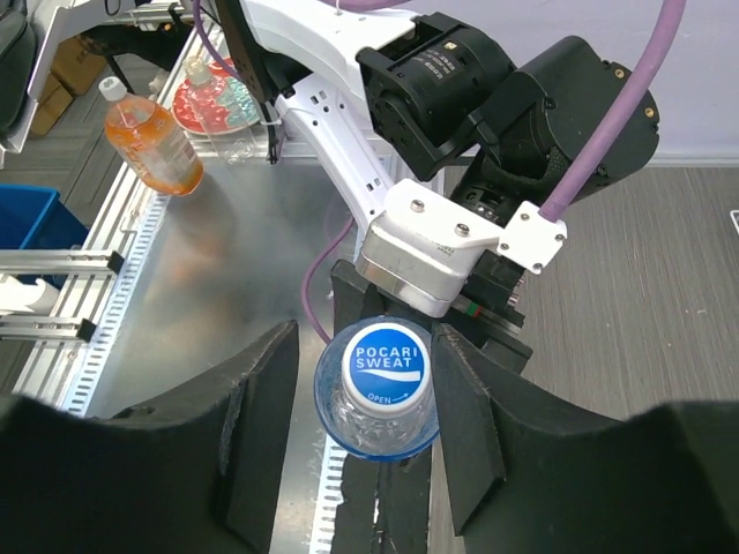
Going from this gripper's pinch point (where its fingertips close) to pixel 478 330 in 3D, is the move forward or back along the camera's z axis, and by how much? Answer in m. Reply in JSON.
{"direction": "forward", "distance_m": 0.058}

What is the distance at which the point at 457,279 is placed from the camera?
165mm

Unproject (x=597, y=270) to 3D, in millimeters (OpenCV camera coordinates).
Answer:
(311, -8, 617)

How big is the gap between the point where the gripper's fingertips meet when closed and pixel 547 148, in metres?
0.116

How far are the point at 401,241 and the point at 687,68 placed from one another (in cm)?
67.8

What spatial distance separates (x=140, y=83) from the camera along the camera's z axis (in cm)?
198.8

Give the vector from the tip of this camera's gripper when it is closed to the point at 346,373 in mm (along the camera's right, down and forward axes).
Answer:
(-5, 12, -8)

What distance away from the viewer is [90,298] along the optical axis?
700mm

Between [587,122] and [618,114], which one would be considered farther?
[587,122]

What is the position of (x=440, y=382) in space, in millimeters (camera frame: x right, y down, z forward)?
(19, 29, 122)

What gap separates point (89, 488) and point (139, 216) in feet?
2.705

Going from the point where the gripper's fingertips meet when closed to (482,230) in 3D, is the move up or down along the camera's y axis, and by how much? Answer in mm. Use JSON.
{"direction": "up", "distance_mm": 35}

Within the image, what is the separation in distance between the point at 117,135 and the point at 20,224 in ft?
3.499

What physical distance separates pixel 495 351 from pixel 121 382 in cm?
59.7

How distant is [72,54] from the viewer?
7.160 feet

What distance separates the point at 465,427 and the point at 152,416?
5.8cm

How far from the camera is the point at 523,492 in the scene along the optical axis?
0.204 feet

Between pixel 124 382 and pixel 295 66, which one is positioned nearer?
pixel 295 66

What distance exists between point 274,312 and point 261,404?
22.26 inches

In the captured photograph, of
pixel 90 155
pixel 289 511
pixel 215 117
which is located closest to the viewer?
pixel 289 511

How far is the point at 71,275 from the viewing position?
0.725 m

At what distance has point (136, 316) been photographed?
2.217ft

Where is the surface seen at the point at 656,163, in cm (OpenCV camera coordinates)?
(44.0, -17.5, 69.0)

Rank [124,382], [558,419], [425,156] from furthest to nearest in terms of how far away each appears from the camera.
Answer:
[124,382] > [425,156] > [558,419]

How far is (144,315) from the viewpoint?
0.675m

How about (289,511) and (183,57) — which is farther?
(183,57)

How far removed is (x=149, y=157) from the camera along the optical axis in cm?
68.4
